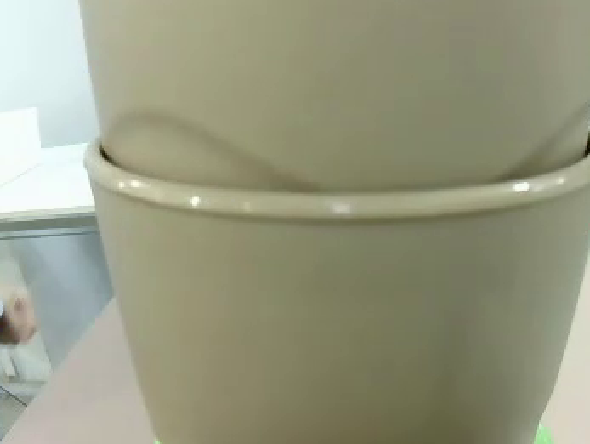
Query: camera to pixel [72, 208] distance pls
Result: 116.6 cm
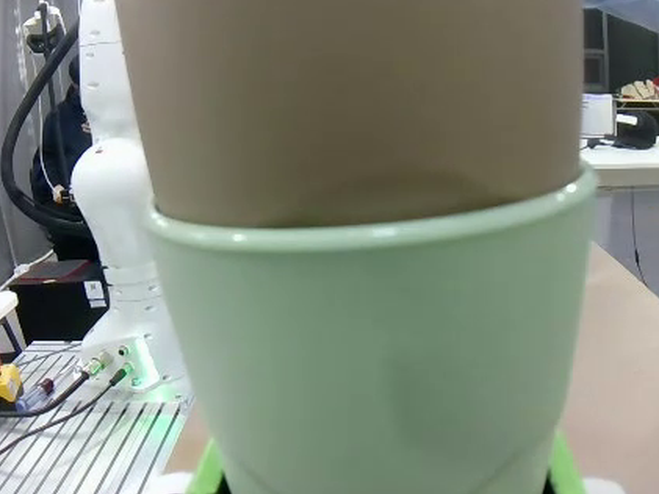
Query: camera to pixel [75, 283] distance pls
Result: 212.7 cm
